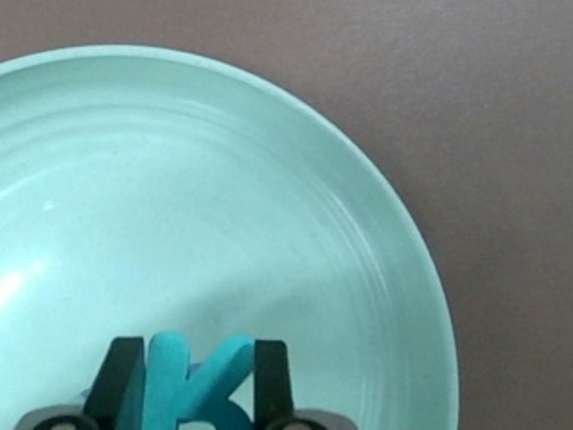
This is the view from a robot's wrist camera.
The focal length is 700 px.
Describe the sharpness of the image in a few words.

Slightly soft and grainy

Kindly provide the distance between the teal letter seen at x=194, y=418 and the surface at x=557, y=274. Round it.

Approx. 16 centimetres

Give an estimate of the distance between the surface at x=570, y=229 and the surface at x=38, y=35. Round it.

Approx. 20 centimetres

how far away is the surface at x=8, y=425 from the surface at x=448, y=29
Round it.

Approx. 20 centimetres

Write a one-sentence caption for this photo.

A gripper holds a bright blue letter-shaped piece over a round, pale green dish.

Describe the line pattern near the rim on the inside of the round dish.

Faint concentric rings

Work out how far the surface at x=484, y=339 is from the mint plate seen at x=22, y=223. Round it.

Approx. 16 centimetres

